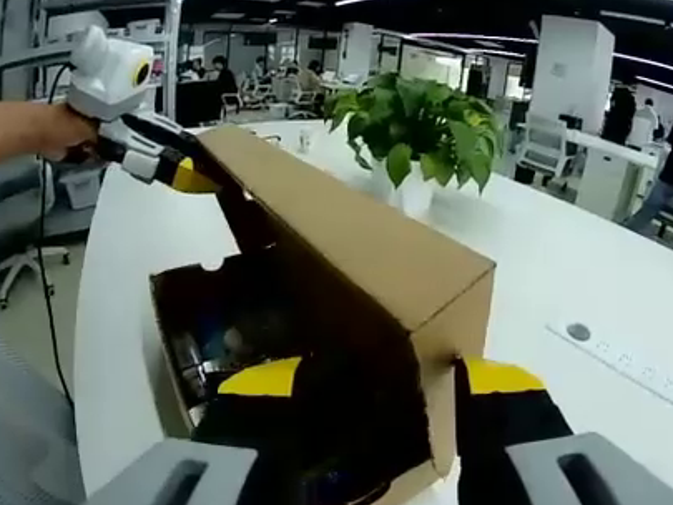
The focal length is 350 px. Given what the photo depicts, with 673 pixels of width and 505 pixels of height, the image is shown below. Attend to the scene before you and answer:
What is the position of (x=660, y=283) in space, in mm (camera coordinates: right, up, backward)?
(655, -92, -490)

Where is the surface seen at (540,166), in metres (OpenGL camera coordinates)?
(1.908, 0.769, -2.813)

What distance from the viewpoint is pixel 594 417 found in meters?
0.28

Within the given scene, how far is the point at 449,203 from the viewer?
824mm

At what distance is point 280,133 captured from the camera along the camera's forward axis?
55.97 inches

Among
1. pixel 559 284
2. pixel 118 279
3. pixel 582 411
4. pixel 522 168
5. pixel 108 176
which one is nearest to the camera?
pixel 582 411

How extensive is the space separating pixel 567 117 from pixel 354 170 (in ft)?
15.62

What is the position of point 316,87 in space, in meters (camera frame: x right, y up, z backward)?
(-0.380, 2.708, -5.334)

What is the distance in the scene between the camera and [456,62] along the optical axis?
514.5 centimetres

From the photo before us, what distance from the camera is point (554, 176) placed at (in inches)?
106.84

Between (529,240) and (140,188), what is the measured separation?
93.9 centimetres

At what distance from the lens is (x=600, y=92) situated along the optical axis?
12.765 ft

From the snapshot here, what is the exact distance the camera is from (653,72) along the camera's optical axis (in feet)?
11.45

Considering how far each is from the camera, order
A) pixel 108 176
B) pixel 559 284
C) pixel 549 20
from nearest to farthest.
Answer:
pixel 559 284 < pixel 108 176 < pixel 549 20

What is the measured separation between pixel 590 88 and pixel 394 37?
11.478ft

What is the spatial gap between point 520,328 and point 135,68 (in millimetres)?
536

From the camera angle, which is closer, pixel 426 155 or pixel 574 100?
pixel 426 155

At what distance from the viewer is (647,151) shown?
128.10 inches

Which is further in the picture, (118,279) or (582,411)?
(118,279)

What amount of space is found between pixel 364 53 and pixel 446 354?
6.60m

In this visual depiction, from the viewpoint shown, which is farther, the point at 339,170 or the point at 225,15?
the point at 225,15

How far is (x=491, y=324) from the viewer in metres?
0.43

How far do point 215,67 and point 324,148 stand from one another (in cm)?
572.2
